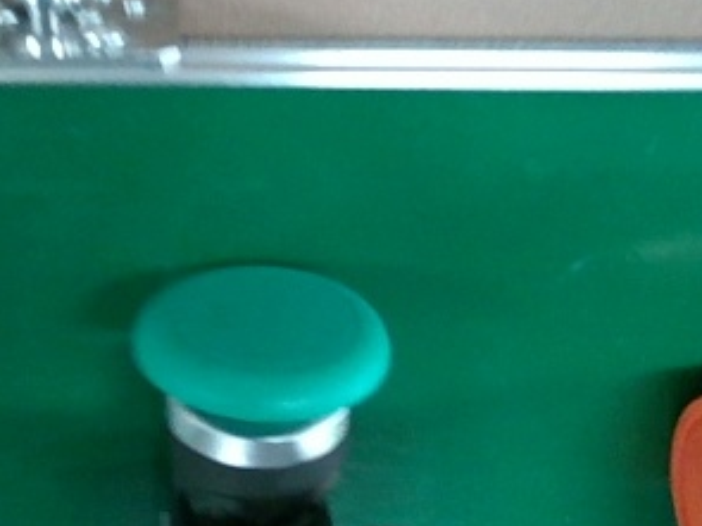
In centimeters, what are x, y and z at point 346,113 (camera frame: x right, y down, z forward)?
(-0.1, -2.4, 14.8)

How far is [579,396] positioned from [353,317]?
0.174 ft

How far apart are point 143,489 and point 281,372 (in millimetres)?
49

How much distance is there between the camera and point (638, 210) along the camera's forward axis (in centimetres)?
16.7

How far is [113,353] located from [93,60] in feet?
0.168

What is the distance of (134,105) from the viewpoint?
0.141 metres

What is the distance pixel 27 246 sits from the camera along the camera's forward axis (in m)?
0.147

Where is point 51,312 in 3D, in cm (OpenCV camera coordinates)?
(-5.1, 0.9, 15.3)

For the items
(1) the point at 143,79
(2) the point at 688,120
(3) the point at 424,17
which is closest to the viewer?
(1) the point at 143,79

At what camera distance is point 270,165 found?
14.9 cm

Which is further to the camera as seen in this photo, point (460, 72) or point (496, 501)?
point (496, 501)

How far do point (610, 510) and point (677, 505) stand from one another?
1.3 cm

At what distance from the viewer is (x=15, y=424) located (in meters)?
0.161

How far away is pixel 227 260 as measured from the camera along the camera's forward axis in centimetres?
15.5

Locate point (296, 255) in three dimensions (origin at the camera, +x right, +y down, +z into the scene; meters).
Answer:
(-0.010, -0.001, 0.157)

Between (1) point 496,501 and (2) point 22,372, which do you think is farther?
(1) point 496,501

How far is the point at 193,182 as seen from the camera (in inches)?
5.82

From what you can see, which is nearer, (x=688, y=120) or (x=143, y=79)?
(x=143, y=79)

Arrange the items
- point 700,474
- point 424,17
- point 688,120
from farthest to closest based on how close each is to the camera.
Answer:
point 424,17 → point 700,474 → point 688,120

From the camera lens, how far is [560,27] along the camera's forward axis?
22.0 cm

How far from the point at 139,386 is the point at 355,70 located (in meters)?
0.067

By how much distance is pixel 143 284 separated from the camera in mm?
154

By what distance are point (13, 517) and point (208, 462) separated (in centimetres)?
4.8
